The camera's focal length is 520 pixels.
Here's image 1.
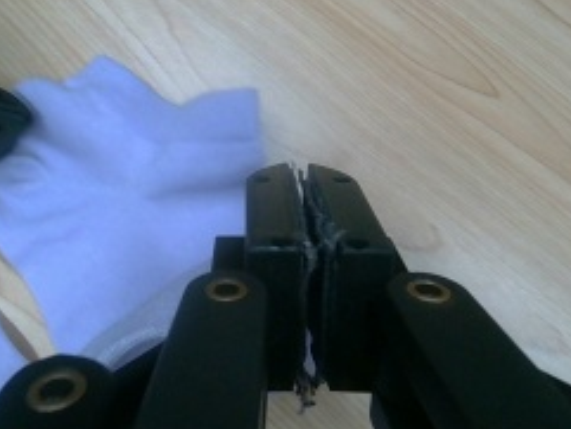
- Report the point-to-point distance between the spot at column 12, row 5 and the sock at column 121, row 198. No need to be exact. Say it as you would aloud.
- nine centimetres
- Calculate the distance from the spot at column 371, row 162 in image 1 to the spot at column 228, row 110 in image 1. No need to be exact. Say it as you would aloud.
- five centimetres
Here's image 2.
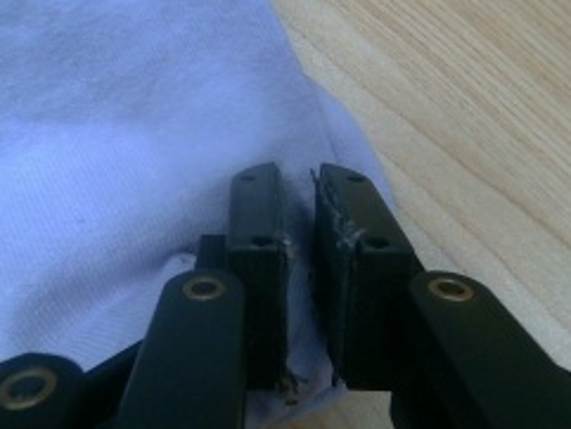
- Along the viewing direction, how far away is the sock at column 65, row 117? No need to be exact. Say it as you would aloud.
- ten centimetres
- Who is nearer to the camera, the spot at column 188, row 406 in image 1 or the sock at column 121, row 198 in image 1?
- the spot at column 188, row 406 in image 1
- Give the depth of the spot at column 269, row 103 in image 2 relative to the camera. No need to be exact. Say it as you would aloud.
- ten centimetres
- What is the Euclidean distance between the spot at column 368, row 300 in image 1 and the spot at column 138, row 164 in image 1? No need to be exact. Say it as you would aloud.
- eleven centimetres
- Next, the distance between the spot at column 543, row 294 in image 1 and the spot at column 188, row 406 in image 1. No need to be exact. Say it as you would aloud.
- sixteen centimetres
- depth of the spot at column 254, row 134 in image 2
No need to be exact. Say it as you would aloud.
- ten centimetres
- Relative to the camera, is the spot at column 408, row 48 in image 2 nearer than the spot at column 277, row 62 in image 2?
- nope
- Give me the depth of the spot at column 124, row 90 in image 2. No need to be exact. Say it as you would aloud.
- ten centimetres
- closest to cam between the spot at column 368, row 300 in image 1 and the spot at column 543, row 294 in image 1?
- the spot at column 368, row 300 in image 1
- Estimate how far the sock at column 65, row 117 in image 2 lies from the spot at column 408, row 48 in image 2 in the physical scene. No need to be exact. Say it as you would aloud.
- nine centimetres
